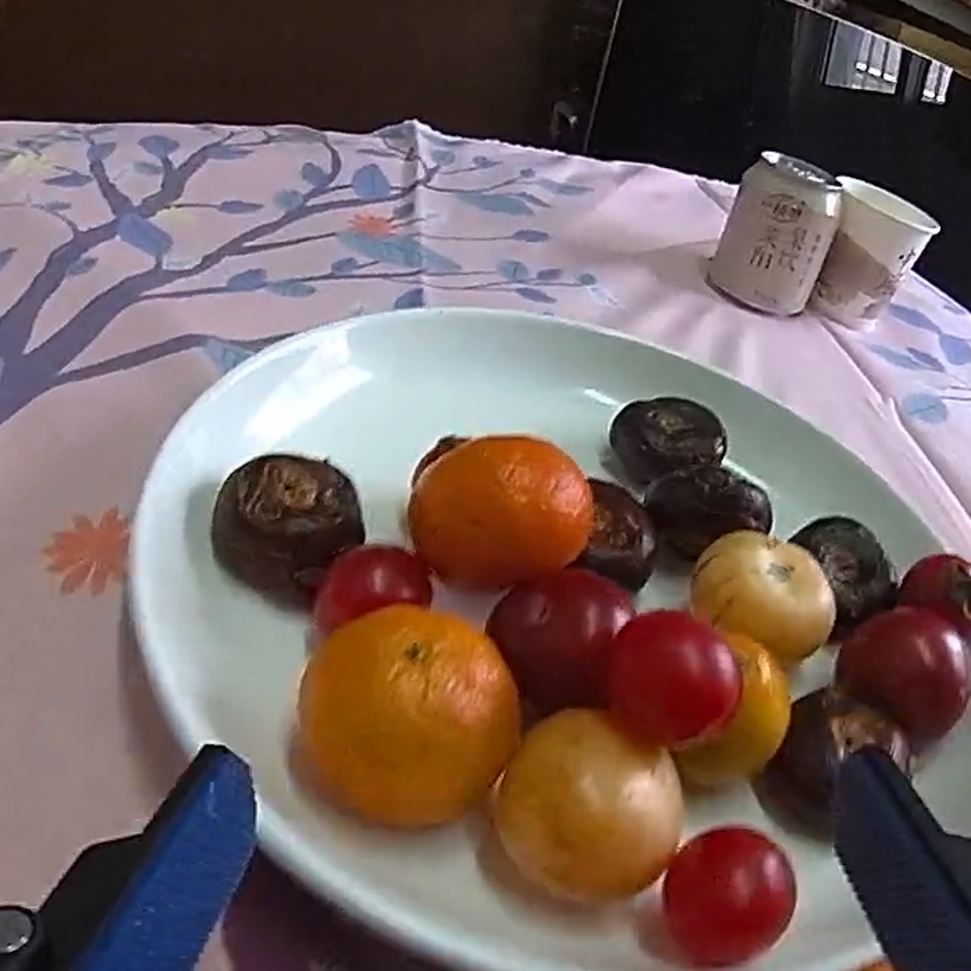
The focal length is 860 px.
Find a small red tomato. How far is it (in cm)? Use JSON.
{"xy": [728, 891], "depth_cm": 15.1}
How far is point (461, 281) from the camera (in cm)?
42.3
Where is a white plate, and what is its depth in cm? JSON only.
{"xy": [363, 394], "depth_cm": 28.3}
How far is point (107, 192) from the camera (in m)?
0.412
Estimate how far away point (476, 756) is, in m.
0.168
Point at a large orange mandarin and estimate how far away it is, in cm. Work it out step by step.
Position in the image: (411, 708)
Opposite edges: (311, 656), (500, 771)
Span in the image = √((500 - 311)² + (771 - 656)²) = 221 px
Real span ≈ 4.5 cm
Distance = focal length × real span / span in the image = 860 × 4.5 / 221 = 17.5 cm
